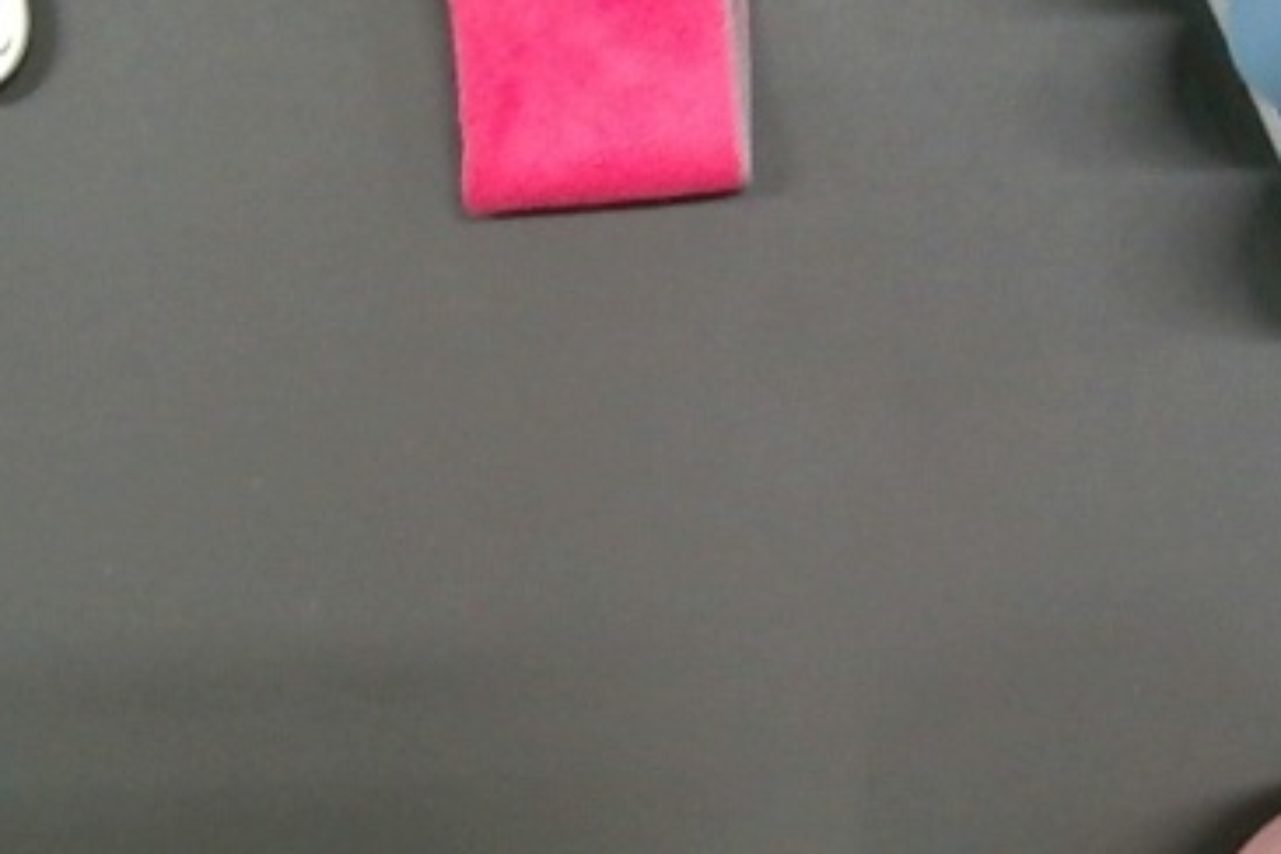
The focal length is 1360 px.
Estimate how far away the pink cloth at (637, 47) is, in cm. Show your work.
True size ≈ 12.1 cm
Opposite edges: (455, 62), (748, 39)
Size in pixels = √((748 - 455)² + (62 - 39)²) = 294 px
Distance = focal length × true size / size in pixels = 1360 × 12.1 / 294 = 56.0 cm
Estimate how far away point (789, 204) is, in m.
0.583
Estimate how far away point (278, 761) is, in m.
0.643
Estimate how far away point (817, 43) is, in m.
0.569
